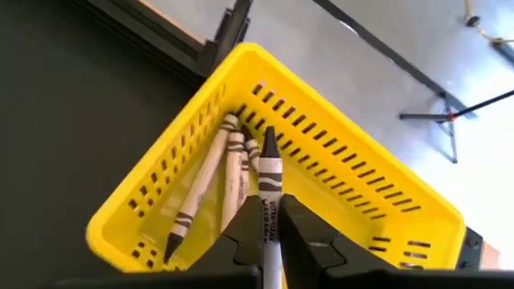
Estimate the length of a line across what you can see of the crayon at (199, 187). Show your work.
Physical size ≈ 9.0 cm
Edge pixels: (164, 261), (234, 116)
Size in the image = sqrt((234 - 164)^2 + (261 - 116)^2) = 161 px
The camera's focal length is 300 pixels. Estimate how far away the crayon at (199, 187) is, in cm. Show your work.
Distance = focal length * physical size / size in the image = 300 * 9.0 / 161 = 16.8 cm
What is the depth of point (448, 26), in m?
1.812
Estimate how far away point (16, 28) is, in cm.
16.5
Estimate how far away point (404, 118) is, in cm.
147.6
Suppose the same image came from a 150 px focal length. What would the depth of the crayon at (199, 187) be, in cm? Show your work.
Distance = focal length * physical size / size in the image = 150 * 9.0 / 161 = 8.4 cm
